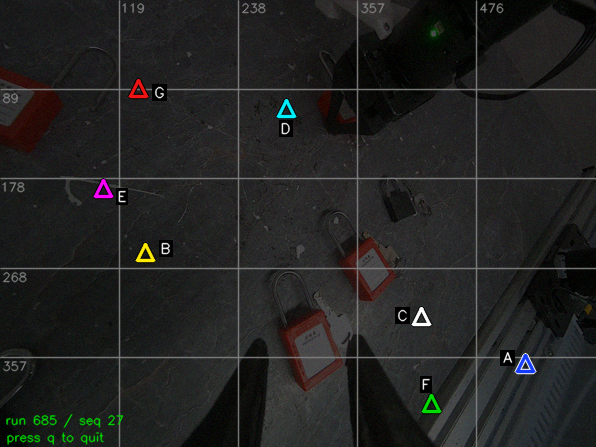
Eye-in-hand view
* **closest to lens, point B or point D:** point B
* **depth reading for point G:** 22.8cm
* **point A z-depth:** 30.9cm
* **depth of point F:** 25.8cm
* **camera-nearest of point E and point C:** point E
